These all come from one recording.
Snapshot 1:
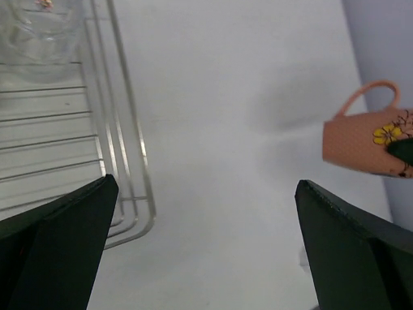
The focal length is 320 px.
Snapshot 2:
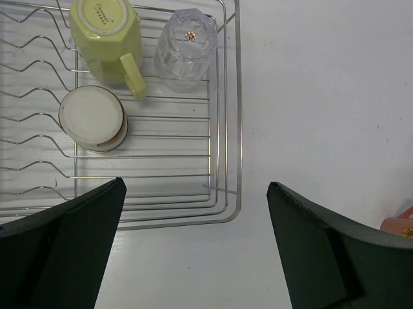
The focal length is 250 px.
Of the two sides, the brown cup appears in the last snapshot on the left.
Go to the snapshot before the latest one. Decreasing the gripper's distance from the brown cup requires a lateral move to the right.
